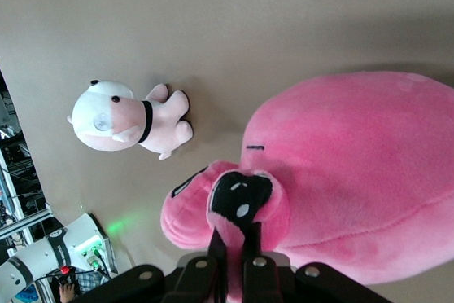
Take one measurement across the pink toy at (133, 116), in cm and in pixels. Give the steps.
Real size ≈ 18.3 cm
Edge pixels: (74, 107), (190, 126)
Size in the image = √((190 − 74)² + (126 − 107)²) = 118 px
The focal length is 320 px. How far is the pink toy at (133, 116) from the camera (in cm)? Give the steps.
Distance from the camera = focal length × real size ÷ size in the image = 320 × 18.3 ÷ 118 = 49.6 cm
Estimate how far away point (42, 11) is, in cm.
88.6
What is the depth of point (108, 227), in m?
1.066
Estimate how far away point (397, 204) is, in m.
0.162
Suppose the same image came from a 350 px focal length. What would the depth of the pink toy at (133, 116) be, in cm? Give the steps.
Distance from the camera = focal length × real size ÷ size in the image = 350 × 18.3 ÷ 118 = 54.3 cm
